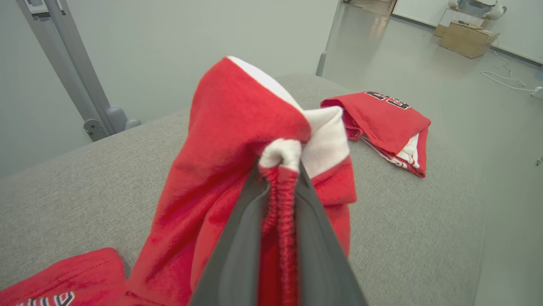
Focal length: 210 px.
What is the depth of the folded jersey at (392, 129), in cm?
38.0
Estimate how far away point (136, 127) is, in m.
0.349
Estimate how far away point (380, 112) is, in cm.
37.9
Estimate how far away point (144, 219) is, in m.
0.215
